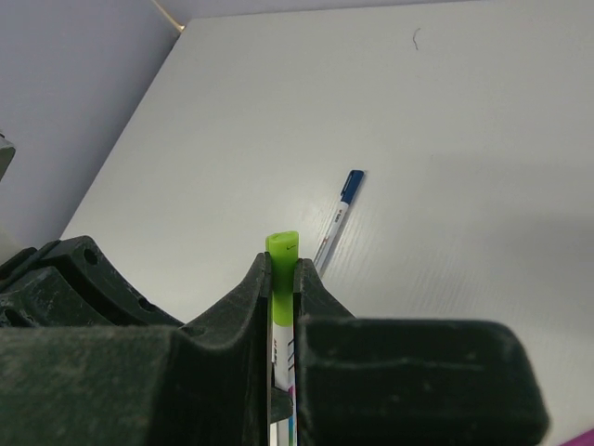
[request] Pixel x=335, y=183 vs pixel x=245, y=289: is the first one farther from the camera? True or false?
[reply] true
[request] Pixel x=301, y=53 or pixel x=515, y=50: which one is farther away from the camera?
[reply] pixel x=301, y=53
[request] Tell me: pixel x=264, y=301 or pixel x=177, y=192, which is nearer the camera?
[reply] pixel x=264, y=301
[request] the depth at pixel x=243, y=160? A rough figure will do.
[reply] 50 cm
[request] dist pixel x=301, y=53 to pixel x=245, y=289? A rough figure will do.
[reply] 50 cm
